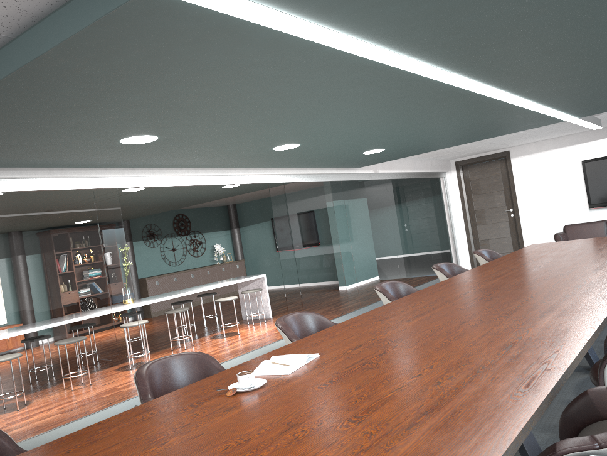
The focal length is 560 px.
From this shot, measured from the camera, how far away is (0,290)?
3975 millimetres

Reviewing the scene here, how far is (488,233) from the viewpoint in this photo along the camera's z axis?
34.2ft

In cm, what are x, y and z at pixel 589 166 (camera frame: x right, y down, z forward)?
(472, -101, 914)

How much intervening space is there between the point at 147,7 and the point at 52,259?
10.0 feet

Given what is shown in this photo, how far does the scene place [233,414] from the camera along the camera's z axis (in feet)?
5.85

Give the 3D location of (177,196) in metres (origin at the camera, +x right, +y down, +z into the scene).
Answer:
(-1.81, -0.45, 8.00)

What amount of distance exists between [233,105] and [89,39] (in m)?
1.28

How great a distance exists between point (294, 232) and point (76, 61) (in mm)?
4692

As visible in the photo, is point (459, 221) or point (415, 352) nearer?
point (415, 352)

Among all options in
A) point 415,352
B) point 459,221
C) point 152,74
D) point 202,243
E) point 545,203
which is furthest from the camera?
point 202,243

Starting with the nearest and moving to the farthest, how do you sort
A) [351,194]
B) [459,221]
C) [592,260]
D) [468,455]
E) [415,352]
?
[468,455], [415,352], [592,260], [351,194], [459,221]

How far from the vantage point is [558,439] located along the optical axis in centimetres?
283

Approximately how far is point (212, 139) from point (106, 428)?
2639 millimetres

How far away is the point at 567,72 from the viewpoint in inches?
145

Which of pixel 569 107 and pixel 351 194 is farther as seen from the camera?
pixel 351 194

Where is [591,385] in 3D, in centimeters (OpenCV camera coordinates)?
(185, 101, 355)

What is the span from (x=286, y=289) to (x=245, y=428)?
485 cm

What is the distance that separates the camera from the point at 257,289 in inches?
331

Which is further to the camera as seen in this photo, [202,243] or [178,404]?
[202,243]

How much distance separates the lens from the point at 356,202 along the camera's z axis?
26.1 feet

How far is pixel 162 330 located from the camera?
9.34 metres

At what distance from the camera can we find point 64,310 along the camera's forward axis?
433 centimetres

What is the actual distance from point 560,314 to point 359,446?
1517 mm
